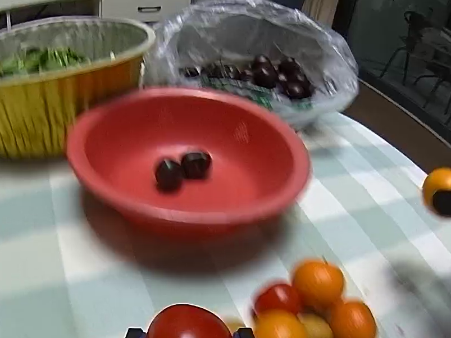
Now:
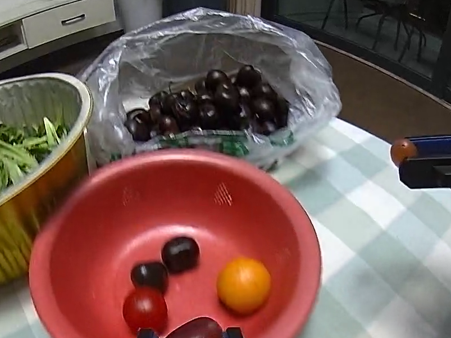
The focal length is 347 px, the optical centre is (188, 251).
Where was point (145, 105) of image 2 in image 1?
[197, 69]
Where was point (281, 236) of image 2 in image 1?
[282, 164]
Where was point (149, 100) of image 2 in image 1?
[201, 67]
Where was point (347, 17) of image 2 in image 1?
[406, 74]
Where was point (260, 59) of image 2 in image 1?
[301, 52]
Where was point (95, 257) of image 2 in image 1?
[124, 151]
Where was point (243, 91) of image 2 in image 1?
[281, 77]
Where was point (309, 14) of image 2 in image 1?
[371, 62]
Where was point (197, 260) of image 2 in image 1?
[208, 174]
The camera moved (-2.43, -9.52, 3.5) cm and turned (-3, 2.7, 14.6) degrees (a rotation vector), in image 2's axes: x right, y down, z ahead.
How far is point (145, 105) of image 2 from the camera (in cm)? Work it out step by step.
Match in image 1: (197, 69)
Lens distortion: too large to triangulate
Depth by eye ≈ 40.9 cm
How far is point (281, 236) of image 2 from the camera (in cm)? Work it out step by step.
Match in image 1: (282, 164)
Lens distortion: too large to triangulate
Depth by eye ≈ 25.0 cm
